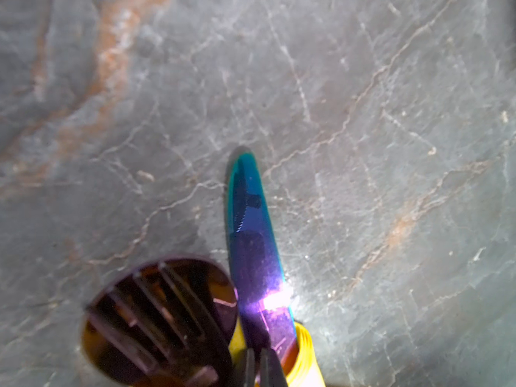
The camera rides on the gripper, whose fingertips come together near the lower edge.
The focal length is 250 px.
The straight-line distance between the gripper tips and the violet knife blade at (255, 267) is 3.7 centimetres.
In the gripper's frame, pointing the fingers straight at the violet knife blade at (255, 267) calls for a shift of 0.1 centimetres right and 3.6 centimetres up.
